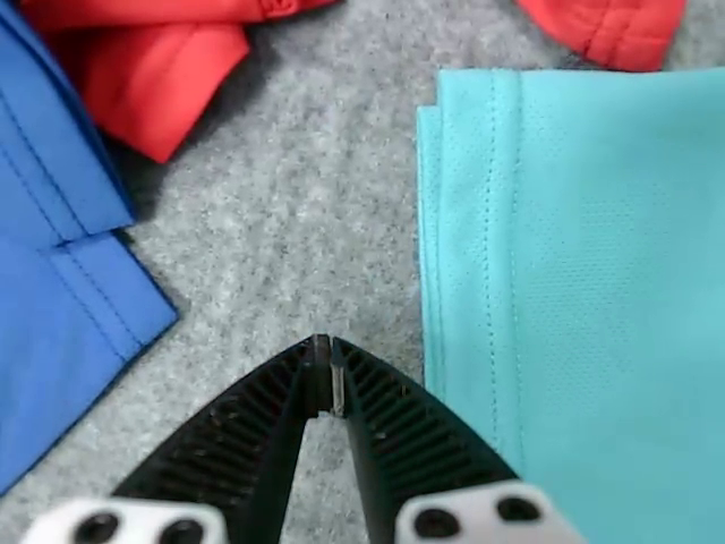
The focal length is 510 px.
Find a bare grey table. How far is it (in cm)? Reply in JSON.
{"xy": [293, 227], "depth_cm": 13.7}
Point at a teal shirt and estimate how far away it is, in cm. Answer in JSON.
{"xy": [578, 319], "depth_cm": 13.1}
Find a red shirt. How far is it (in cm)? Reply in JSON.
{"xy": [148, 78], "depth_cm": 12.4}
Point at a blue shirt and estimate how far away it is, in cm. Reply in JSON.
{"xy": [57, 319], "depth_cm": 13.8}
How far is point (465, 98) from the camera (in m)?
0.131
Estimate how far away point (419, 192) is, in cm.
13.4
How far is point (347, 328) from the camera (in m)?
0.136
